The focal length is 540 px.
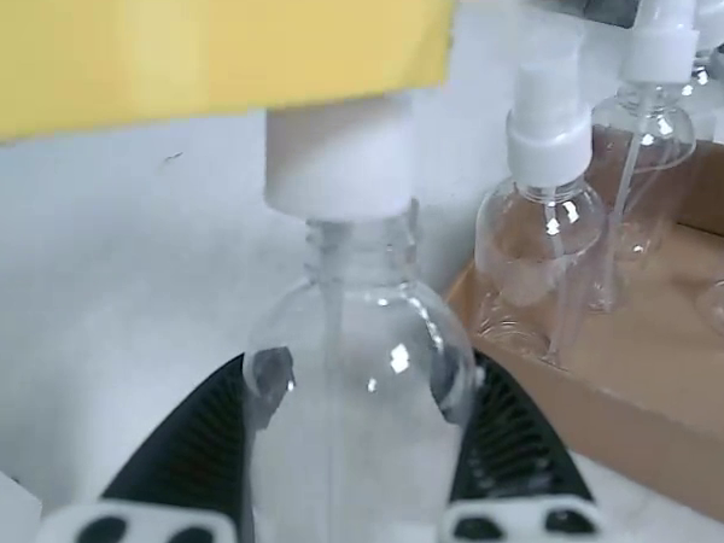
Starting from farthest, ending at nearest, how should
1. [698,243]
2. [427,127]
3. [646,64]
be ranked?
[427,127], [698,243], [646,64]

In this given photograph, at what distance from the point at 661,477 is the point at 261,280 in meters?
0.222

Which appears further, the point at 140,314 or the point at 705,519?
the point at 140,314

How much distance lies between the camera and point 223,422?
10.1cm

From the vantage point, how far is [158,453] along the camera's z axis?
89 mm

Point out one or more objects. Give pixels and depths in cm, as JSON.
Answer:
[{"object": "bottle", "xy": [351, 465], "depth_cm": 9.9}]

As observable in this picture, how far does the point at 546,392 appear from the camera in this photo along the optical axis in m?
0.198

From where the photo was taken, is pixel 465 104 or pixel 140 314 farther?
pixel 465 104

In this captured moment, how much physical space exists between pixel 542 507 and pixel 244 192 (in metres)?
0.341

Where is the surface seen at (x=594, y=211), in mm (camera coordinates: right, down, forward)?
(78, -20, 181)

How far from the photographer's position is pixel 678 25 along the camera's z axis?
17.3cm

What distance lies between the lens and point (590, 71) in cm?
41.8

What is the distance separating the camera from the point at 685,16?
0.174 metres

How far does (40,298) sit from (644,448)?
0.318 metres

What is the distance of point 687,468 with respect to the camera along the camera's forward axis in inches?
7.46

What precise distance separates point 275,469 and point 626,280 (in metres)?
0.222

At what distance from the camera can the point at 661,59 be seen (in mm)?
178

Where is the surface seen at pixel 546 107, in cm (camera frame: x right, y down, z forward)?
(4.7, -4.2, 13.9)
